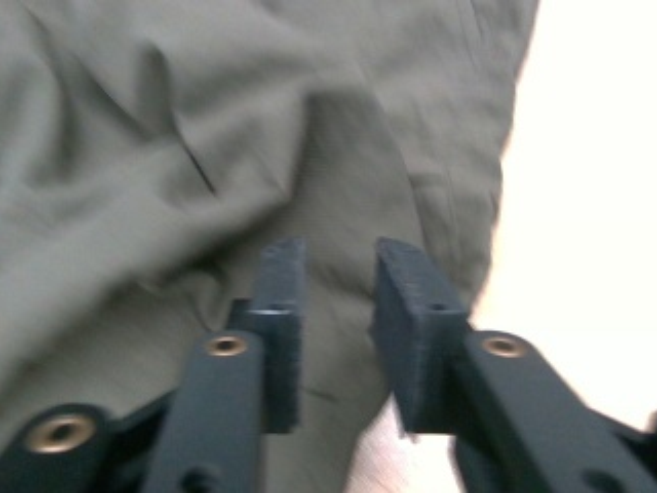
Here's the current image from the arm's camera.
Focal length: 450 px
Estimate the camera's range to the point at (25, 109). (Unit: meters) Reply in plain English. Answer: The range from the camera to the point at (25, 109) is 0.165 m.
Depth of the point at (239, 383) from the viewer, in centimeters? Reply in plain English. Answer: Measured from the camera, the point at (239, 383) is 6.1 cm away.
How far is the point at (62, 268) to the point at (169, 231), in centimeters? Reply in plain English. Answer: distance from the point at (62, 268) to the point at (169, 231) is roughly 3.4 cm
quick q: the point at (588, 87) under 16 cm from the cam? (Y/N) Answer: N
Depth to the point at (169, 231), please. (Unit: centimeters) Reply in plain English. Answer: The range from the camera to the point at (169, 231) is 14.0 cm.
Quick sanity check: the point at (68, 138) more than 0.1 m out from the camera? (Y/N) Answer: Y
